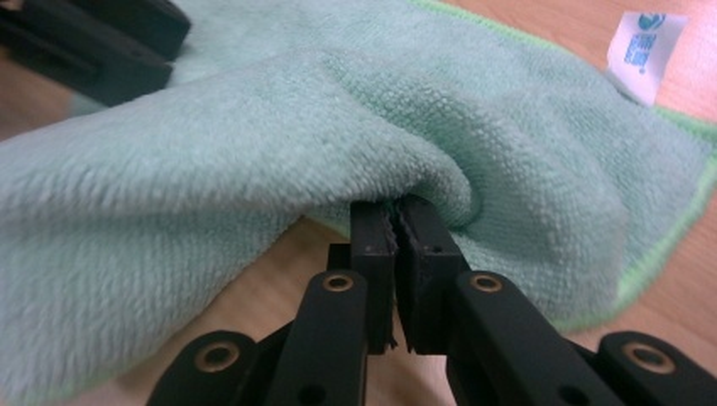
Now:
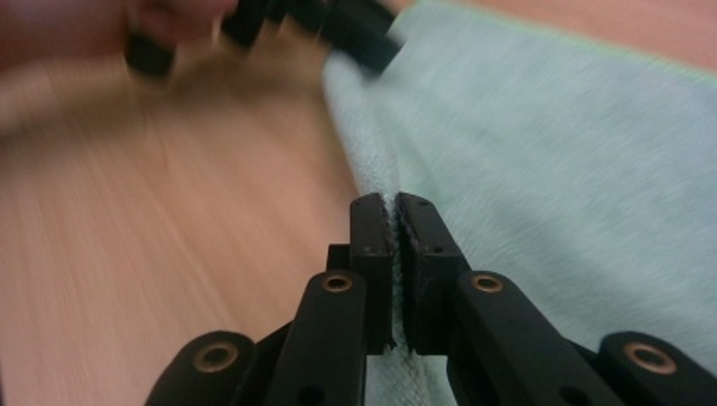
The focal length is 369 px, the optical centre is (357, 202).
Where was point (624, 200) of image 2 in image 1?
hidden
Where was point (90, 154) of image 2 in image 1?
out of view
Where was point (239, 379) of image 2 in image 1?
on the gripper
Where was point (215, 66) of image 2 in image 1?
out of view
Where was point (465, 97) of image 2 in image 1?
[263, 58]
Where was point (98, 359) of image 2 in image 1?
out of view
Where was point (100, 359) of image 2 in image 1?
out of view
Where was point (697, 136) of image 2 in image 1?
[494, 90]
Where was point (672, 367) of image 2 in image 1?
on the gripper
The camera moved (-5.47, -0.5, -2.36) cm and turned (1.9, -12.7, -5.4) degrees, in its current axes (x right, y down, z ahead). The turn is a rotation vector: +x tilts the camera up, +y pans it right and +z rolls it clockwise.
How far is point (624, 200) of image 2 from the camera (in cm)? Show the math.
In image 1: hidden, so can't triangulate
Depth ≈ 13.7 cm
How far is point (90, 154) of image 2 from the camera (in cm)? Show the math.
In image 1: out of view, so can't triangulate
Depth ≈ 21.4 cm
